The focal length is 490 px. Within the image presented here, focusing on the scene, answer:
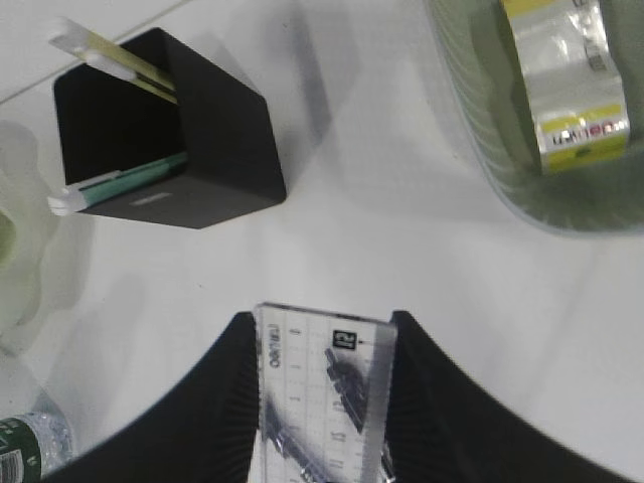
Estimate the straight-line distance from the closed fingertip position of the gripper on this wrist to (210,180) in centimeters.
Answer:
13.8

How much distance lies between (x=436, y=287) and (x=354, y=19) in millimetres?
169

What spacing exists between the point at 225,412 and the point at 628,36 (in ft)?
0.863

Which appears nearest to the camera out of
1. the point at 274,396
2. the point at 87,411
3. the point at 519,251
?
the point at 274,396

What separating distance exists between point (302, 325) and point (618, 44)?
23.3 centimetres

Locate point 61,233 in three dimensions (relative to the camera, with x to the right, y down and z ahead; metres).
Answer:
(-0.206, 0.009, 0.391)

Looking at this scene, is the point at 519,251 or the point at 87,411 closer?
the point at 519,251

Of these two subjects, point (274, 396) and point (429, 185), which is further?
point (429, 185)

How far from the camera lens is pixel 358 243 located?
0.293 meters

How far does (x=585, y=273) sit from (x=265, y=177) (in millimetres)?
178

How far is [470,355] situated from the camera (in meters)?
0.263

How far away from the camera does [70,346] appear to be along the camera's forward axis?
377 mm

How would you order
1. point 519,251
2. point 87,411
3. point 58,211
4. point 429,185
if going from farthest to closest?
1. point 87,411
2. point 429,185
3. point 519,251
4. point 58,211

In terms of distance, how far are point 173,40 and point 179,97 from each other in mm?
32

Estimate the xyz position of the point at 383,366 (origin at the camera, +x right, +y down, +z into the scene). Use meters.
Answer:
(0.013, 0.030, 0.104)

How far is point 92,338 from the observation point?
1.212 feet

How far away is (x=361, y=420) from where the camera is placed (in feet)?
0.369

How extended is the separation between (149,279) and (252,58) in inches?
6.68

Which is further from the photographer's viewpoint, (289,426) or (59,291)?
(59,291)

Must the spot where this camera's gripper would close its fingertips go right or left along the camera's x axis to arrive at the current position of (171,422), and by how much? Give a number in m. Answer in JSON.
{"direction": "left", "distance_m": 0.021}

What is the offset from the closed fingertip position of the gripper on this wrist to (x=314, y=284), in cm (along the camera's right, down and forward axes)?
(-0.5, 1.3, 18.1)

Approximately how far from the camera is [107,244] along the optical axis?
37.1 centimetres

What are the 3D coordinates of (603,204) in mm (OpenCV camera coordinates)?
(131, -8, 234)

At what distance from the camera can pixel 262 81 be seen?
0.329 metres

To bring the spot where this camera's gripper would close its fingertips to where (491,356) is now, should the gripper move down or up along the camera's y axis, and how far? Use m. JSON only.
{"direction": "down", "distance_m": 0.045}

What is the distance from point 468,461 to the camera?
0.206ft

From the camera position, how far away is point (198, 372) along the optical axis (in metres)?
0.087
